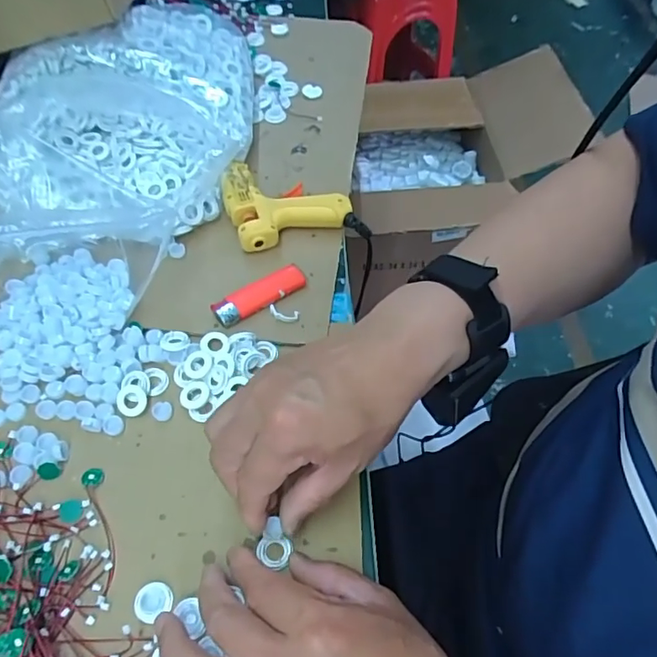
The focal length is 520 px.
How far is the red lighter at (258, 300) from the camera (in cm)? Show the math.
Opposite edges: (215, 318), (302, 271)
True size ≈ 8.2 cm
Apparent size = √((302 − 215)² + (318 − 271)²) = 99 px
Depth = focal length × true size ÷ apparent size = 520 × 8.2 ÷ 99 = 43.1 cm
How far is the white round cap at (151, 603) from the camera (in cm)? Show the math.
Opposite edges: (151, 581), (151, 624)
True size ≈ 2.6 cm
Apparent size = 624 − 581 = 43 px
Depth = focal length × true size ÷ apparent size = 520 × 2.6 ÷ 43 = 31.4 cm
